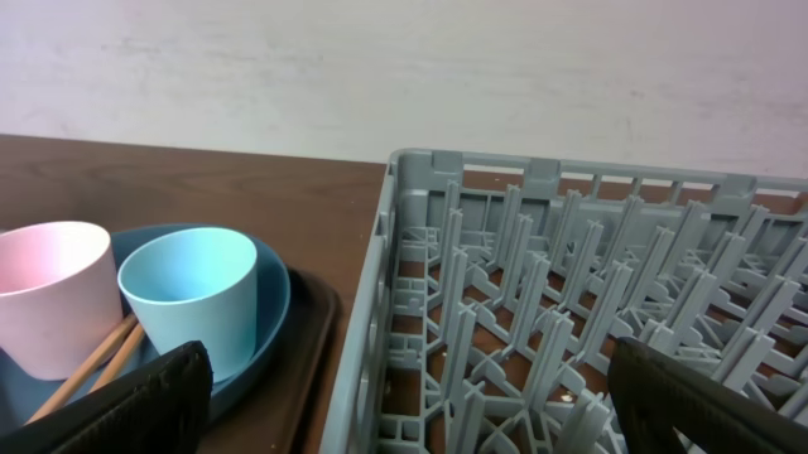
Prompt: For alignment with the light blue cup located at (186, 276), would you move the gripper left or right?
Response: Left

Prompt: Teleop check — nudging the hand 10 inches forward, would it still be short of the light blue cup located at (186, 276)?
Response: Nope

Prompt: left/right distance from the fingertips to the pink cup located at (59, 296)
Write numbers in words.
Response: Left by eight inches

Prompt: Along the approach direction, how far must the gripper still advance to reach the pink cup located at (59, 296)? Write numbers in words.
Response: Five inches

Prompt: Right or left: which way to slide the gripper toward the brown tray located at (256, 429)?
Response: Left

